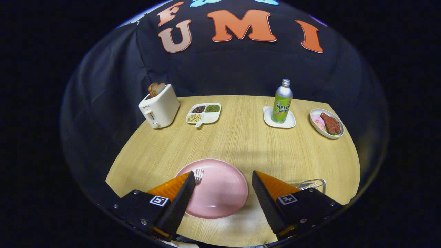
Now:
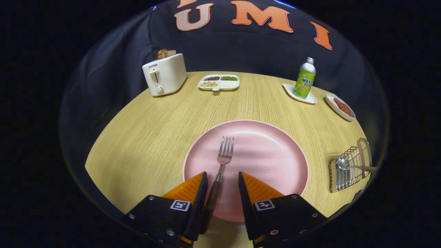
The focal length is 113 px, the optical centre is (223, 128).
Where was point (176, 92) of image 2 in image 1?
[170, 125]
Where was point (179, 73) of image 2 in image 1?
[169, 108]
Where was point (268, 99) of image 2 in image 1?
[242, 129]
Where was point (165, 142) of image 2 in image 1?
[163, 170]
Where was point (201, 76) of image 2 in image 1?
[190, 107]
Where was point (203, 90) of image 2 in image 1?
[190, 123]
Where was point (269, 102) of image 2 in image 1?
[242, 133]
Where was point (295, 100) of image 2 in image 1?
[270, 127]
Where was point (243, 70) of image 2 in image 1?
[231, 90]
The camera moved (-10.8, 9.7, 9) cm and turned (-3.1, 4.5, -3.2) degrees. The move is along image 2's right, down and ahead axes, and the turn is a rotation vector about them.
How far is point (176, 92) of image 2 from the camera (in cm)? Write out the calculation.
In image 1: (170, 125)
Lens distortion: too large to triangulate
Depth ≈ 38.8 cm
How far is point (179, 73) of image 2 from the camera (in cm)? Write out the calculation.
In image 1: (169, 108)
Lens distortion: too large to triangulate
Depth ≈ 36.8 cm
